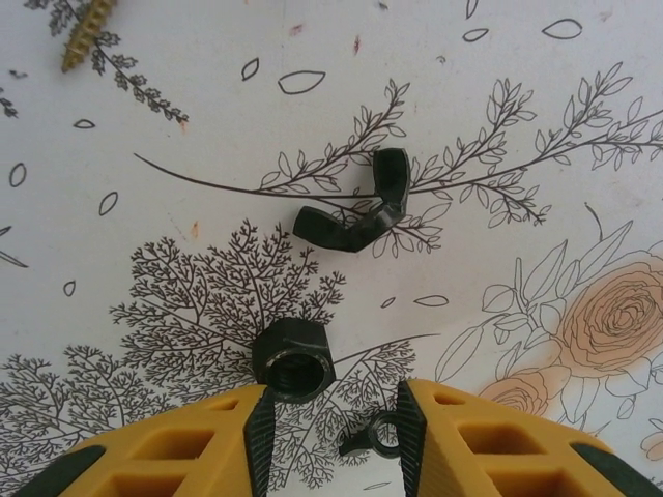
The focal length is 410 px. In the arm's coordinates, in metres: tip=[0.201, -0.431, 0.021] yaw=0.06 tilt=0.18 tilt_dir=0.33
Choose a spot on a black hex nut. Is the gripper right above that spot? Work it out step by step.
Black hex nut: pixel (293, 359)
Spot straight below the gripper: (331, 385)
Offset right in the image ≈ -0.009 m
Offset up in the image ≈ 0.007 m
Image right, in the arm's axes = (cos(yaw), sin(yaw)) = (cos(0.06), sin(0.06)) = (0.998, 0.060)
Image up, in the arm's axes = (-sin(yaw), cos(yaw)) = (-0.060, 0.998)
Move = offset right × image right + offset up × image up = -0.009 × (0.998, 0.060) + 0.007 × (-0.060, 0.998) = (-0.009, 0.006) m
Goal = tip + move = (0.201, -0.431) + (-0.009, 0.006) = (0.192, -0.425) m
Length of the move = √((-0.009)² + 0.006²) = 0.011 m
Lined up (within 0.02 m)? 0.011 < 0.02, so yes
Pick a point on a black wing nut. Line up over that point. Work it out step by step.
Black wing nut: pixel (370, 225)
Spot straight below the gripper: (331, 385)
Offset right in the image ≈ 0.008 m
Offset up in the image ≈ 0.043 m
Image right, in the arm's axes = (cos(yaw), sin(yaw)) = (cos(0.06), sin(0.06)) = (0.998, 0.060)
Image up, in the arm's axes = (-sin(yaw), cos(yaw)) = (-0.060, 0.998)
Move = offset right × image right + offset up × image up = 0.008 × (0.998, 0.060) + 0.043 × (-0.060, 0.998) = (0.005, 0.043) m
Goal = tip + move = (0.201, -0.431) + (0.005, 0.043) = (0.206, -0.388) m
Length of the move = √(0.005² + 0.043²) = 0.043 m
Already lined up (within 0.02 m)? 0.043 ≥ 0.02, so no
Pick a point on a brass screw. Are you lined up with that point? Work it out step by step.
Brass screw: pixel (85, 33)
Spot straight below the gripper: (331, 385)
Offset right in the image ≈ -0.037 m
Offset up in the image ≈ 0.076 m
Image right, in the arm's axes = (cos(yaw), sin(yaw)) = (cos(0.06), sin(0.06)) = (0.998, 0.060)
Image up, in the arm's axes = (-sin(yaw), cos(yaw)) = (-0.060, 0.998)
Move = offset right × image right + offset up × image up = -0.037 × (0.998, 0.060) + 0.076 × (-0.060, 0.998) = (-0.041, 0.074) m
Goal = tip + move = (0.201, -0.431) + (-0.041, 0.074) = (0.160, -0.357) m
Length of the move = √((-0.041)² + 0.074²) = 0.085 m
Lined up (within 0.02 m)? 0.085 ≥ 0.02, so no
